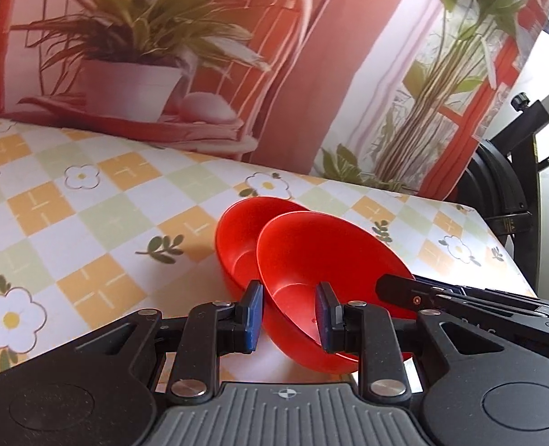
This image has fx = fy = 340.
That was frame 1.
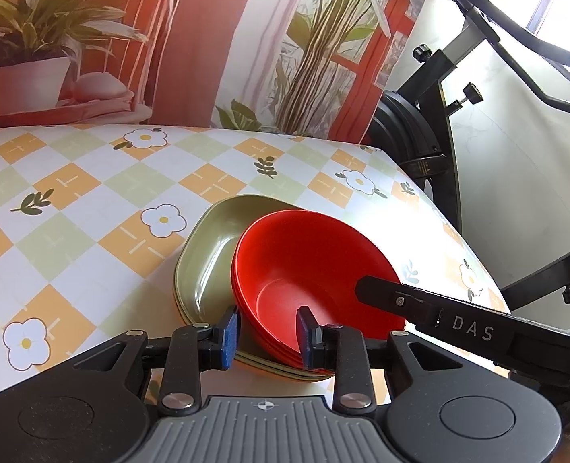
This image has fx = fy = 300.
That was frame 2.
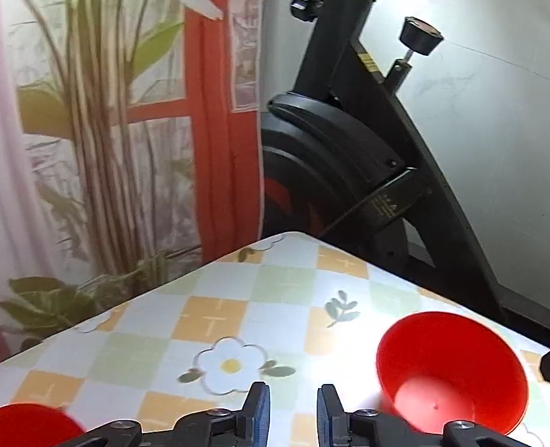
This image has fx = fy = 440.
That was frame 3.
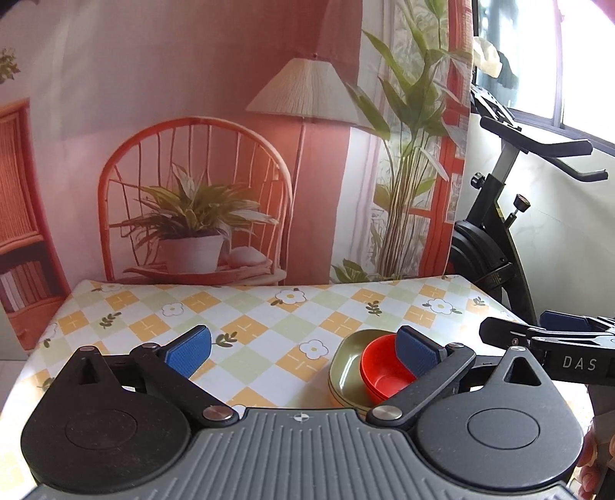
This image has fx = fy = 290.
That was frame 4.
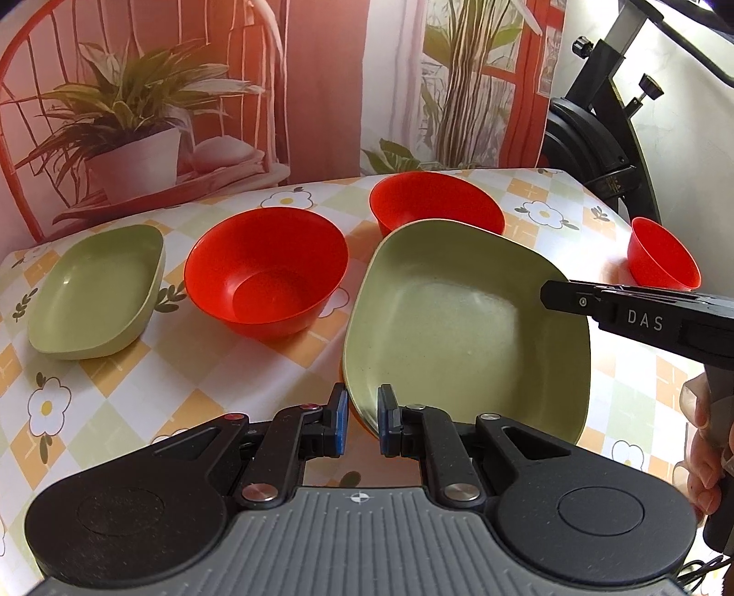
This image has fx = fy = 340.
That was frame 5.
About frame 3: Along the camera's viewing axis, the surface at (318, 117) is sixty-five centimetres out.
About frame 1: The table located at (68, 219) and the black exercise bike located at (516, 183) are ninety-one centimetres apart.
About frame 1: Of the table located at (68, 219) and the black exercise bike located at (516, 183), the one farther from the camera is the black exercise bike.
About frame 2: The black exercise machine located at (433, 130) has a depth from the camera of seventy centimetres.
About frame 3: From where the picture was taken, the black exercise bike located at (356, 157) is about sixty-three centimetres away.
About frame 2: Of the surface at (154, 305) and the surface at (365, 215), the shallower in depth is the surface at (154, 305).
